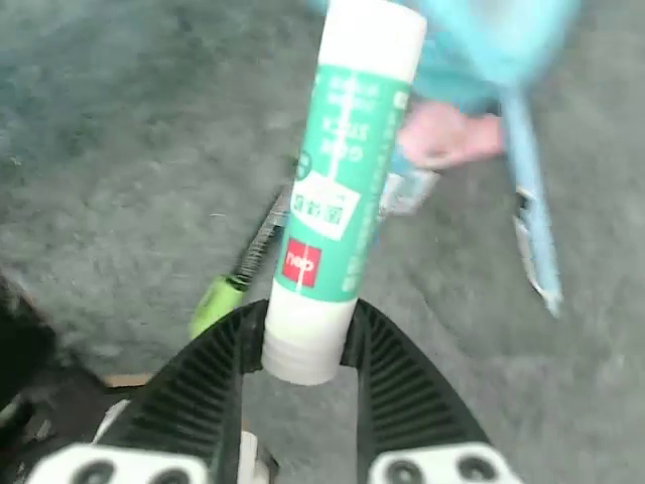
Query: distance camera pixel (355, 96)
Result: 10.0 centimetres
Query: For this image, determine the depth of pixel (350, 333).
Result: 12.2 centimetres
Query: Which has the larger depth value, the glue stick at (343, 182) or pixel (32, 127)?
Result: pixel (32, 127)
Query: Give me the depth of pixel (180, 328).
Result: 24.9 centimetres
Query: how far away is the glue stick at (343, 182) from pixel (350, 333)
Result: 4.2 centimetres
Query: Who is nearer to the camera, pixel (205, 382) or pixel (629, 52)?
Result: pixel (205, 382)
Query: Along the viewing direction, how far away is pixel (31, 180)?
Result: 22.3 centimetres
